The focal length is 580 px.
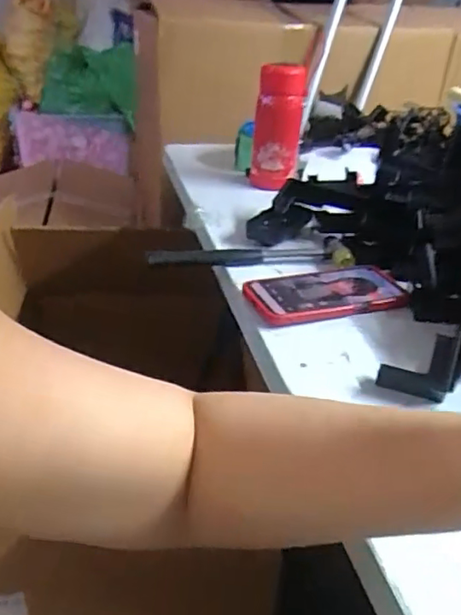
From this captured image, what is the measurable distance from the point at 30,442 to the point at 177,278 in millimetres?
889

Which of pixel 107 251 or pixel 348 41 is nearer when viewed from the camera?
pixel 107 251

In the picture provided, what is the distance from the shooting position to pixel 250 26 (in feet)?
3.837

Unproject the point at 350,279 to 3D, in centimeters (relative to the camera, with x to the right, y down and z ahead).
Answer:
(13.0, -3.0, 63.1)

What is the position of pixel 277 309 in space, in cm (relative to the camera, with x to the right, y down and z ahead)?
(4.6, 0.2, 56.1)

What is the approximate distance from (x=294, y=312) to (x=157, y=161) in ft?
3.393

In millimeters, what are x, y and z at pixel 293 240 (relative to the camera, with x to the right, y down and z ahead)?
(78, -84, 728)

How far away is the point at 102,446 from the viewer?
274 mm

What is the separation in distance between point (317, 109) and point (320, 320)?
2.484ft

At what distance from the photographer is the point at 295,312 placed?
0.558 meters

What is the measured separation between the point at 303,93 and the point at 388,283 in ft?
1.201

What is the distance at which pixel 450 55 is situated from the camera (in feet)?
4.616

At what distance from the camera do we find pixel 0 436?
0.238 m

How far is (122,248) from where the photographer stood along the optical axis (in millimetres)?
1044

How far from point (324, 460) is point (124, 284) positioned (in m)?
0.910

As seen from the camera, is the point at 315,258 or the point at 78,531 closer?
the point at 78,531

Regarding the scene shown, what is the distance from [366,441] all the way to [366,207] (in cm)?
50.7

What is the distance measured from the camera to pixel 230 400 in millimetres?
333

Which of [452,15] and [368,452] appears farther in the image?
[452,15]

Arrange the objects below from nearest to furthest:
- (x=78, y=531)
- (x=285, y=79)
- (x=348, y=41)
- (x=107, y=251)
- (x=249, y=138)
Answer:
1. (x=78, y=531)
2. (x=285, y=79)
3. (x=249, y=138)
4. (x=107, y=251)
5. (x=348, y=41)

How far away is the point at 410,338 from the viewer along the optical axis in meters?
0.574

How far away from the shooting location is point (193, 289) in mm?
1144

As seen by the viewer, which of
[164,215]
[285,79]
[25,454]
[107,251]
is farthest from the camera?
[164,215]
